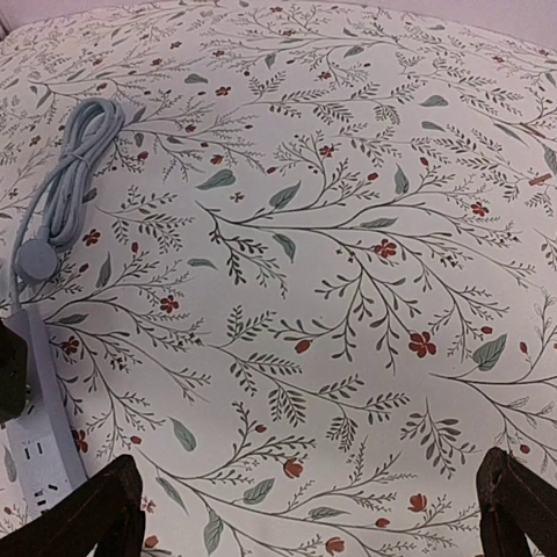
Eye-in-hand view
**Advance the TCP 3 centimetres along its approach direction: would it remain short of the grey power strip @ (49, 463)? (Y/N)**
Y.

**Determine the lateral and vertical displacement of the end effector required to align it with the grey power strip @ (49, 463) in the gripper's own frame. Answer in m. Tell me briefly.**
It's 0.167 metres to the left and 0.108 metres down.

